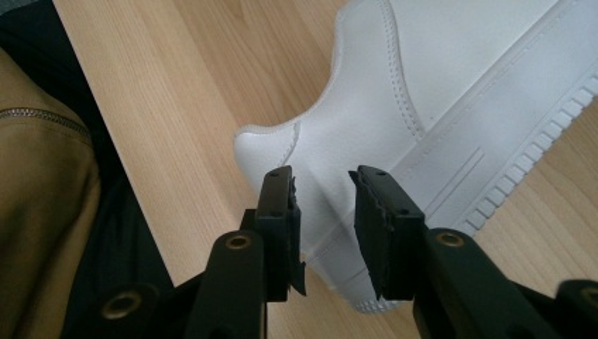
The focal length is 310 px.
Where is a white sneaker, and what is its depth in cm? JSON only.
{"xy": [464, 82], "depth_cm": 11.2}
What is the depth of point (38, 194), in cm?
23.1
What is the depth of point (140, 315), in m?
0.052
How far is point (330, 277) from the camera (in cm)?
12.7
